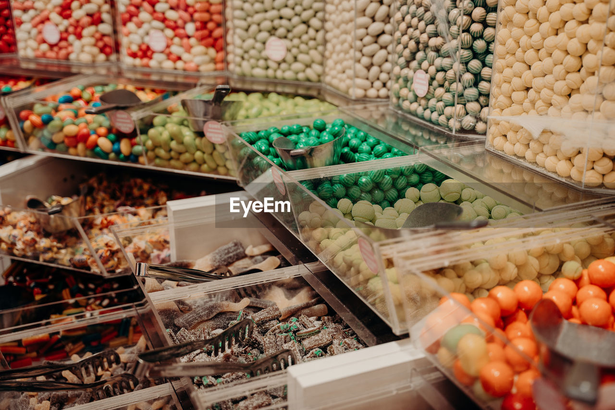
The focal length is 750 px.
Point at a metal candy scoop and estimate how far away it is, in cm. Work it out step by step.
Pixel: (440, 217)
Opposite edges: (408, 215), (488, 221)
Size in the image = sqrt((488 - 408)^2 + (221 - 215)^2) = 80 px
Physical size ≈ 11.2 cm
Depth = focal length * physical size / size in the image = 750 * 11.2 / 80 = 105.0 cm
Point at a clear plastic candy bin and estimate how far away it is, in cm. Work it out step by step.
Pixel: (72, 123)
Opposite edges: (6, 114), (168, 96)
Size in the image = sqrt((168 - 6)^2 + (114 - 96)^2) = 163 px
Physical size ≈ 35.8 cm
Depth = focal length * physical size / size in the image = 750 * 35.8 / 163 = 164.7 cm
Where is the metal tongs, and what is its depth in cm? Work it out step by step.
Pixel: (210, 367)
Opposite edges: (136, 363), (291, 351)
Size in the image = sqrt((291 - 136)^2 + (363 - 351)^2) = 155 px
Physical size ≈ 20.8 cm
Depth = focal length * physical size / size in the image = 750 * 20.8 / 155 = 100.6 cm
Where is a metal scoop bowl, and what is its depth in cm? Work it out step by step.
Pixel: (119, 101)
Opposite edges: (85, 108), (162, 94)
Size in the image = sqrt((162 - 85)^2 + (108 - 94)^2) = 78 px
Physical size ≈ 16.8 cm
Depth = focal length * physical size / size in the image = 750 * 16.8 / 78 = 161.5 cm
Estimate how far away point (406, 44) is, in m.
1.401
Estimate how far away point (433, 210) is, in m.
1.061
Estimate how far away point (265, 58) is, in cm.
173.8
